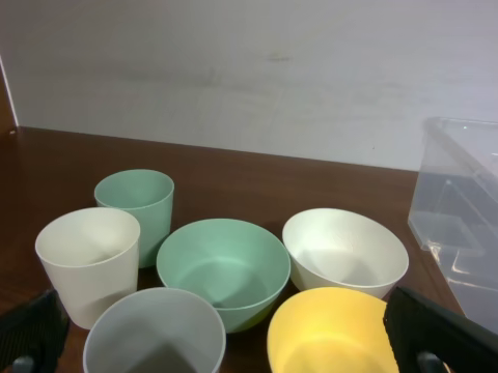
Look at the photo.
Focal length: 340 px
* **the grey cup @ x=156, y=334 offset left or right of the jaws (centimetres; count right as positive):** -4.9
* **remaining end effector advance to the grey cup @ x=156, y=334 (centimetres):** 8.9
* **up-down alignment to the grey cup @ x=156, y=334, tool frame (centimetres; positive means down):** 11.7
